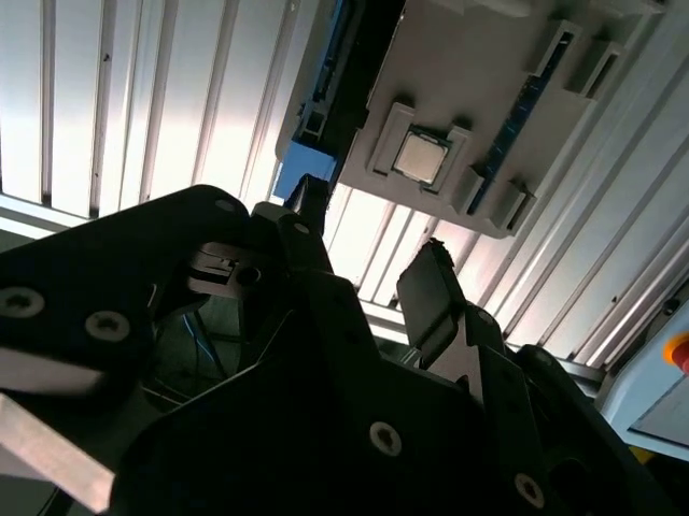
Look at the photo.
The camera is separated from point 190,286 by 3.8 in.
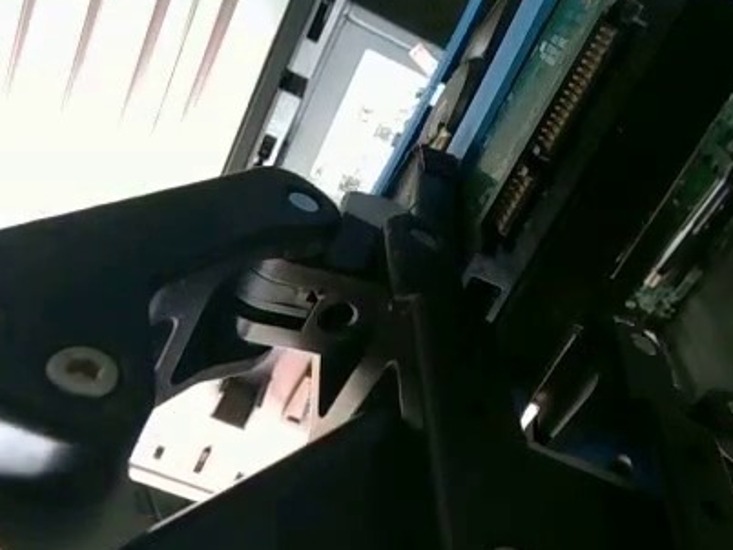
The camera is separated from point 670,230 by 18.2 in.
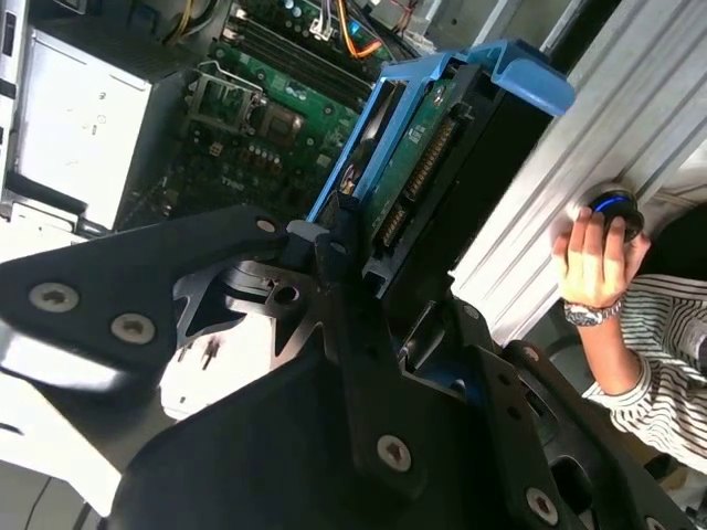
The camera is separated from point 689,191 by 30.4 in.
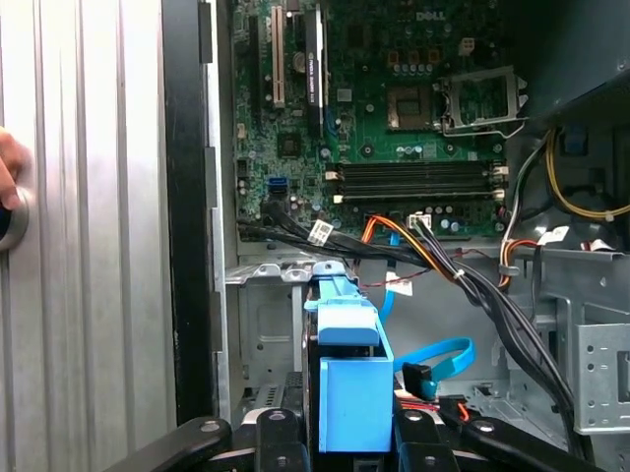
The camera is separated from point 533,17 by 12.4 in.
